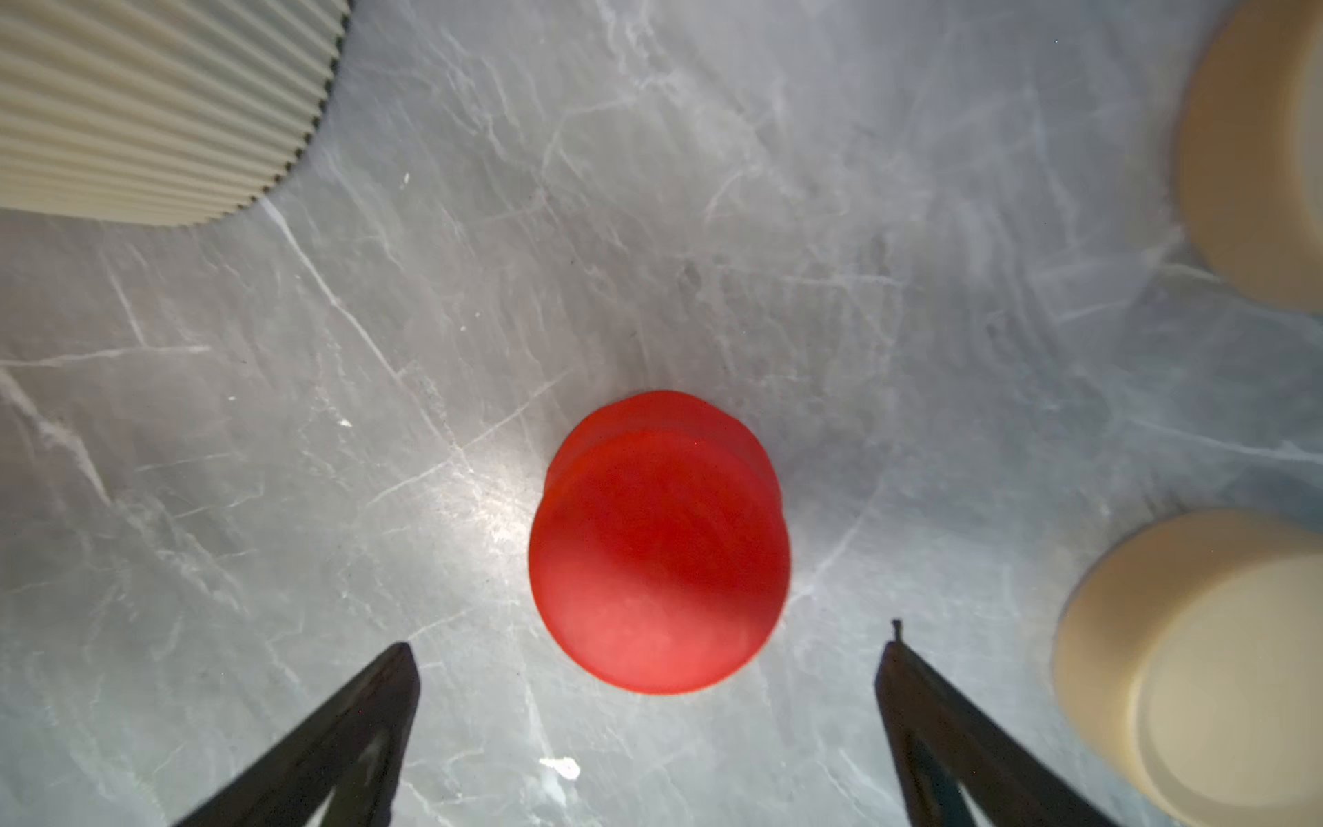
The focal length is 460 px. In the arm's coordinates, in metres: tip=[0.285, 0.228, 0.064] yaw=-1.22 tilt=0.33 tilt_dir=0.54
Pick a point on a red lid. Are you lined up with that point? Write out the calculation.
Red lid: at (657, 544)
Spot straight below the gripper: (654, 618)
Gap right in the image ≈ 0.000 m
Gap up in the image ≈ 0.017 m
Image right, in the arm's axes = (cos(yaw), sin(yaw)) = (cos(-1.22), sin(-1.22)) = (0.344, -0.939)
Image up, in the arm's axes = (-sin(yaw), cos(yaw)) = (0.939, 0.344)
Move = gap right × image right + gap up × image up = 0.000 × (0.344, -0.939) + 0.017 × (0.939, 0.344) = (0.016, 0.006) m
Target = tip + move = (0.285, 0.228) + (0.016, 0.006) = (0.301, 0.234) m
Length of the move = √(0.016² + 0.006²) = 0.017 m
Lined up (within 0.02 m)? 0.017 < 0.02, so yes
